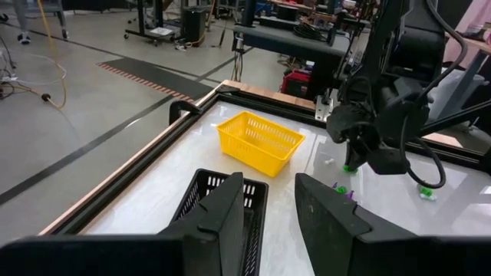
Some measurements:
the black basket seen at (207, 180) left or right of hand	Left
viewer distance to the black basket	15.1 inches
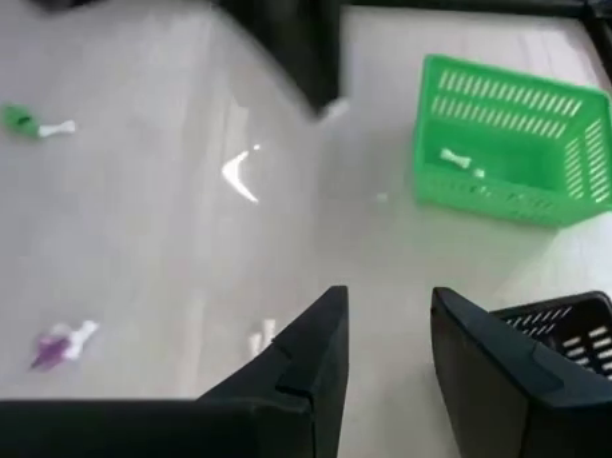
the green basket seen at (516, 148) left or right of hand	Right
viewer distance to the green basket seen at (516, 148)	15.0 inches
